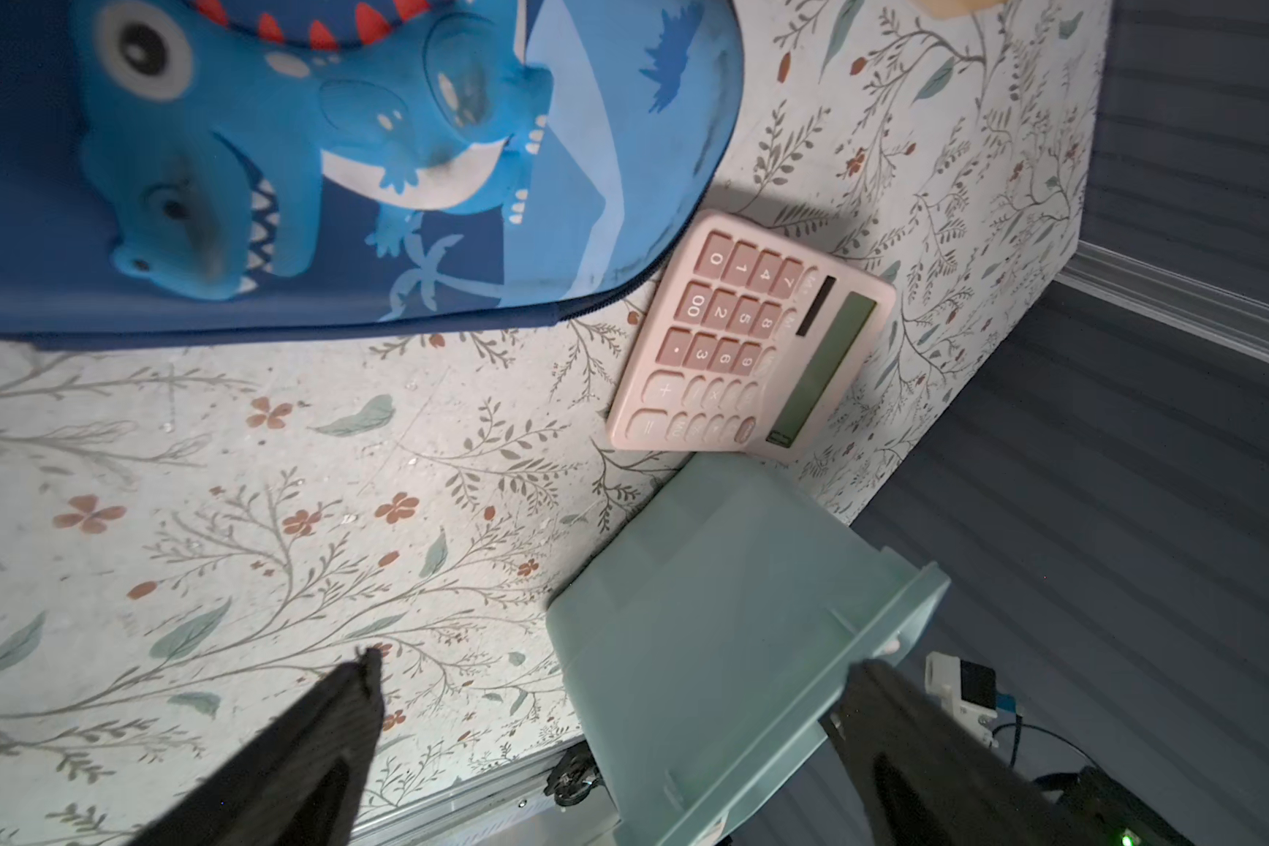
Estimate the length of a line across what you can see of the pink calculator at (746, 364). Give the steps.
Actual size ≈ 11.3 cm
Edge pixels: (710, 450), (798, 242)
Size in the image = √((798 - 710)² + (450 - 242)²) = 226 px
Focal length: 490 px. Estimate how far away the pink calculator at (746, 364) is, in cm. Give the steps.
Distance = focal length × actual size / size in the image = 490 × 11.3 / 226 = 24.5 cm
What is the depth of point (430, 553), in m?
0.240
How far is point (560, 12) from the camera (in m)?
0.111
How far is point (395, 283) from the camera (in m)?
0.124
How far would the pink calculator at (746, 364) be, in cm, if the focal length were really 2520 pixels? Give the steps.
Distance = focal length × actual size / size in the image = 2520 × 11.3 / 226 = 126.0 cm
